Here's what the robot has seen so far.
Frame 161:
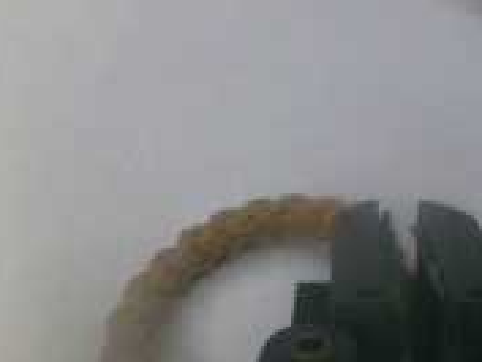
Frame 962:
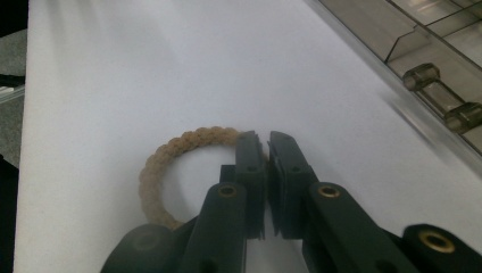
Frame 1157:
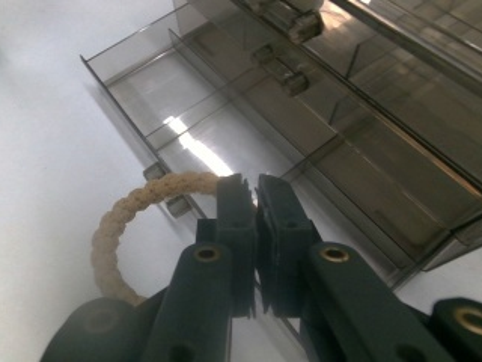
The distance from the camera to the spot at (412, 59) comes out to 11.0 cm.
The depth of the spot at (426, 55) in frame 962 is 13.8 cm.
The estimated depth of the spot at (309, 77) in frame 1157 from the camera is 16.0 cm.
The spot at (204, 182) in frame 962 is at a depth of 11.5 cm.
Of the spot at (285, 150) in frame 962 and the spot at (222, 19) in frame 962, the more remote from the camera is the spot at (222, 19) in frame 962.
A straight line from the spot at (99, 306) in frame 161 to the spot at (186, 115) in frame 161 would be 4.9 cm long.
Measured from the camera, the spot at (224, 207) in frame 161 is 12.9 cm away.
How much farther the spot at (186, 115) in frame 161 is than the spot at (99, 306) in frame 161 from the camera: 2.3 cm.
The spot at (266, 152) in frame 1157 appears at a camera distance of 20.7 cm.
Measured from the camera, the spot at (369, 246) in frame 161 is 8.3 cm away.
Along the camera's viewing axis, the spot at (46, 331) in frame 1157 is 16.2 cm out.
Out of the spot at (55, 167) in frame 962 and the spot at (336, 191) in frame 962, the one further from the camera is the spot at (55, 167) in frame 962.
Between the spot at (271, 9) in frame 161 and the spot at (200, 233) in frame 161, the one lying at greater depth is the spot at (271, 9) in frame 161.
